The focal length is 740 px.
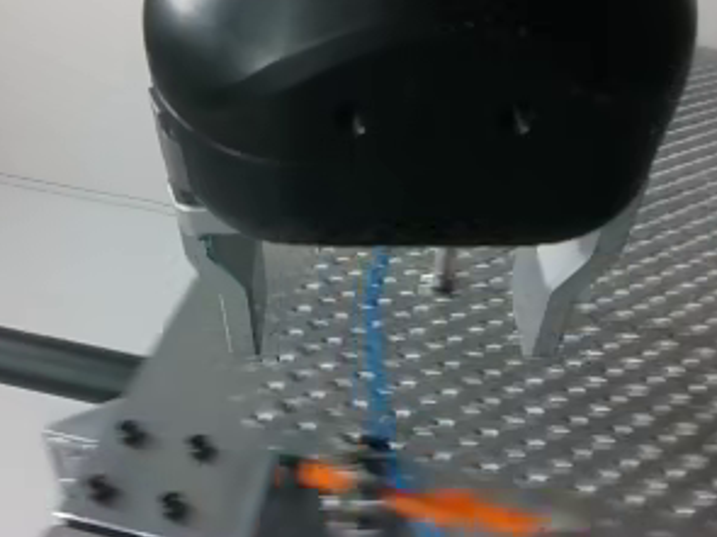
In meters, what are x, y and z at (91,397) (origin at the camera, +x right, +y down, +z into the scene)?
(-0.140, 0.068, 0.383)

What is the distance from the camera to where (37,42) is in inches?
56.91

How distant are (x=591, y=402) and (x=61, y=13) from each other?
1.358 meters

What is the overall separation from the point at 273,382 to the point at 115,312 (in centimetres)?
110.7

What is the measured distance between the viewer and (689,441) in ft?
1.129

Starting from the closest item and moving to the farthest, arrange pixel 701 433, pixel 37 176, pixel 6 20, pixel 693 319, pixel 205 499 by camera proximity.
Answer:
pixel 205 499, pixel 701 433, pixel 693 319, pixel 6 20, pixel 37 176

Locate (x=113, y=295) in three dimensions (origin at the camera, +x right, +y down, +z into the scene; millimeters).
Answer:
(-473, 51, 1409)

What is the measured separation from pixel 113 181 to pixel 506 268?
4.418 ft

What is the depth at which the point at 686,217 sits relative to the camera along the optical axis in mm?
510

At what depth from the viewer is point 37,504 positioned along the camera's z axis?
3.460 feet

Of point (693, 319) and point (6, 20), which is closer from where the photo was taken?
point (693, 319)

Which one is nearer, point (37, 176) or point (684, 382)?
point (684, 382)

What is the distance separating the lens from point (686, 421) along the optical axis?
1.161 ft

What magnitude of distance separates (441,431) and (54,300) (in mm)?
1211

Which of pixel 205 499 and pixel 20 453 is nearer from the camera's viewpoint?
pixel 205 499

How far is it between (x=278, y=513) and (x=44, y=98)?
4.756ft

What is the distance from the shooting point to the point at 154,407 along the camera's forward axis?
32.6cm

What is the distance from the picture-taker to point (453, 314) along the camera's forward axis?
0.402 metres

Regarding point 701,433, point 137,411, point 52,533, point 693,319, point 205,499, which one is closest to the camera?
point 52,533

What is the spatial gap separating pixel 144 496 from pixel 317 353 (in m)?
0.111

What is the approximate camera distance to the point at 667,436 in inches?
13.57

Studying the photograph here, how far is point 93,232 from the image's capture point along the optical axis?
156.3 cm

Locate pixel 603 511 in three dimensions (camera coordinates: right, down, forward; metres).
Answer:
(0.101, 0.100, 0.307)
